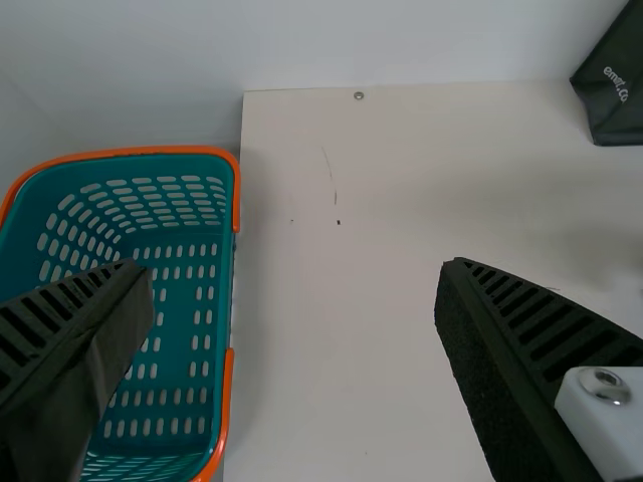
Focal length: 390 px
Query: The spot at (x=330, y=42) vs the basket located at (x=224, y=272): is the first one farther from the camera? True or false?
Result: True
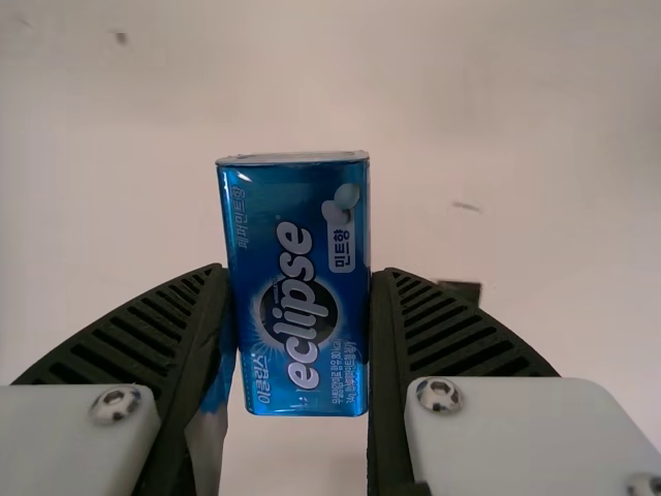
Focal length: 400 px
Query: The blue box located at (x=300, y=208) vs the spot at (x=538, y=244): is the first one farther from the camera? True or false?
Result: False
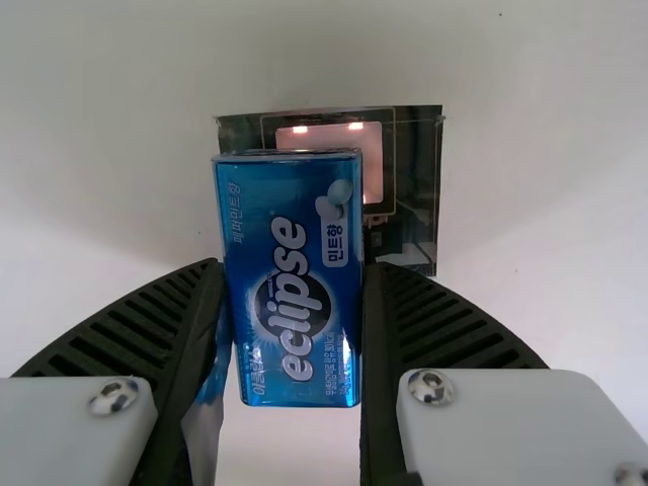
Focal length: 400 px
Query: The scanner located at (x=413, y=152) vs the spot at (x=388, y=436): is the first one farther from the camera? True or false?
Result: True
